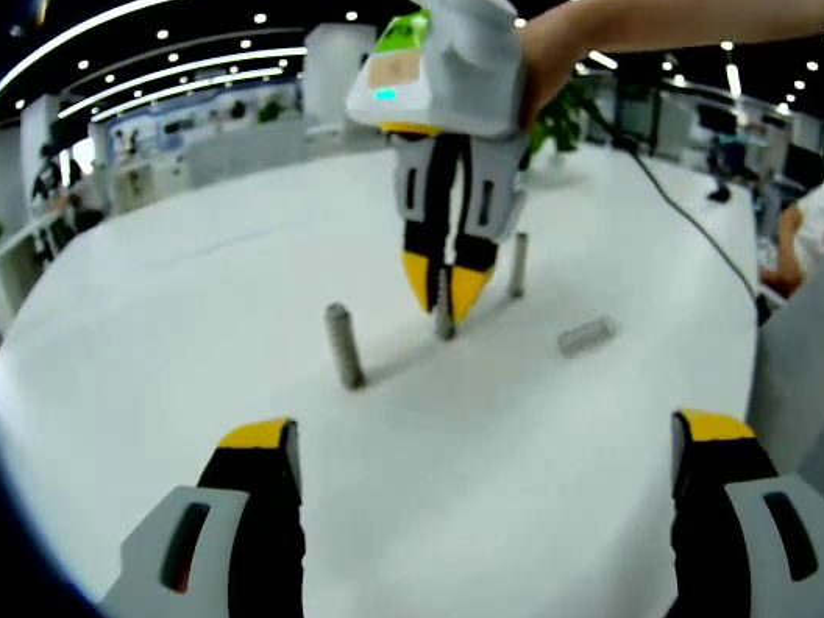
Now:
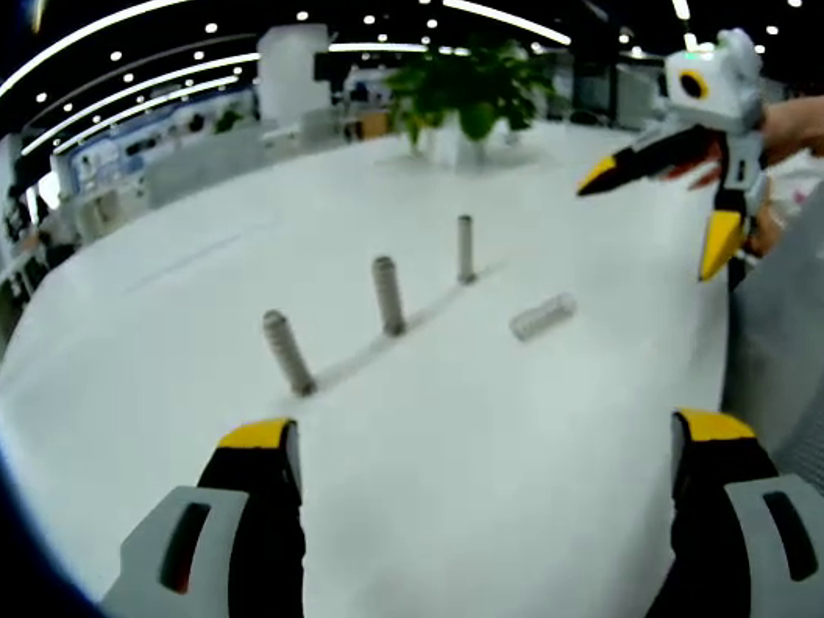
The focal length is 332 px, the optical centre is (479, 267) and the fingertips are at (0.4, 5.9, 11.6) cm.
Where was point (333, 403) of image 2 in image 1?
[380, 399]
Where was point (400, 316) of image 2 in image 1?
[452, 321]
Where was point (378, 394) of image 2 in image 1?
[429, 394]
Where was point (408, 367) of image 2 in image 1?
[456, 371]
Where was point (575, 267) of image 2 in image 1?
[620, 291]
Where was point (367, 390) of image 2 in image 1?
[418, 390]
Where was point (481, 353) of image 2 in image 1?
[529, 365]
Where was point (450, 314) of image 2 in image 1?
[499, 325]
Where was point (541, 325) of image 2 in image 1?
[586, 344]
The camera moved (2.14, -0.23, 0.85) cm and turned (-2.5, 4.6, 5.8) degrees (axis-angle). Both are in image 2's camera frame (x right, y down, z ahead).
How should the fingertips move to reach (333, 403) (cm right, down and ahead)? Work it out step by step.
In image 1: (380, 399)
Lens distortion: too large to triangulate
Estimated depth ≈ 17.1 cm
Right of the camera ≈ -8.7 cm
Down from the camera ≈ 8.1 cm
From the fingertips = (right, down, depth) − fingertips = (-8.7, 8.1, 17.1) − (0.4, 5.9, 11.6) = (-9.1, 2.2, 5.5) cm
Would the fingertips close on that exact spot? no
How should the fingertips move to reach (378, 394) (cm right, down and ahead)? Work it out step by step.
In image 1: (429, 394)
Lens distortion: too large to triangulate
Estimated depth ≈ 18.0 cm
Right of the camera ≈ -6.0 cm
Down from the camera ≈ 7.5 cm
From the fingertips = (right, down, depth) − fingertips = (-6.0, 7.5, 18.0) − (0.4, 5.9, 11.6) = (-6.4, 1.6, 6.4) cm
Would the fingertips close on that exact spot? no
